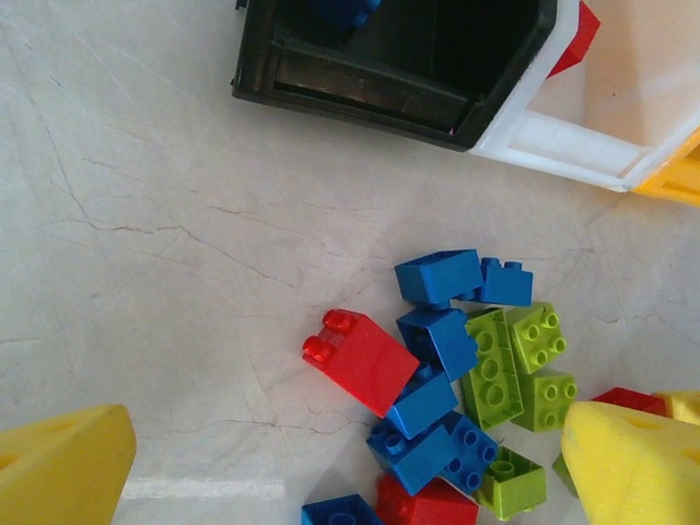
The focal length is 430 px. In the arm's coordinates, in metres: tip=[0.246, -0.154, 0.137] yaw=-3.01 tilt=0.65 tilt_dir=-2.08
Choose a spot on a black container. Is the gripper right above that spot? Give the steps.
Black container: pixel (431, 68)
Spot straight below the gripper: (239, 352)
Gap right in the image ~ 0.103 m
Gap up in the image ~ 0.152 m
Image right, in the arm's axes = (cos(yaw), sin(yaw)) = (cos(-3.01), sin(-3.01)) = (-0.991, -0.131)
Image up, in the arm's axes = (-sin(yaw), cos(yaw)) = (0.131, -0.991)
Move = gap right * image right + gap up * image up = 0.103 * (-0.991, -0.131) + 0.152 * (0.131, -0.991) = (-0.082, -0.164) m
Goal = tip + move = (0.246, -0.154) + (-0.082, -0.164) = (0.164, -0.318) m
Length of the move = sqrt((-0.082)**2 + (-0.164)**2) = 0.183 m
Lined up (within 0.02 m)? 0.183 >= 0.02, so no
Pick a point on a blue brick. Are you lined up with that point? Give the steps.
Blue brick: pixel (435, 338)
Spot straight below the gripper: (239, 352)
Gap right in the image ~ 0.086 m
Gap up in the image ~ 0.005 m
Image right, in the arm's axes = (cos(yaw), sin(yaw)) = (cos(-3.01), sin(-3.01)) = (-0.991, -0.131)
Image up, in the arm's axes = (-sin(yaw), cos(yaw)) = (0.131, -0.991)
Move = gap right * image right + gap up * image up = 0.086 * (-0.991, -0.131) + 0.005 * (0.131, -0.991) = (-0.085, -0.016) m
Goal = tip + move = (0.246, -0.154) + (-0.085, -0.016) = (0.161, -0.170) m
Length of the move = sqrt((-0.085)**2 + (-0.016)**2) = 0.086 m
Lined up (within 0.02 m)? 0.086 >= 0.02, so no
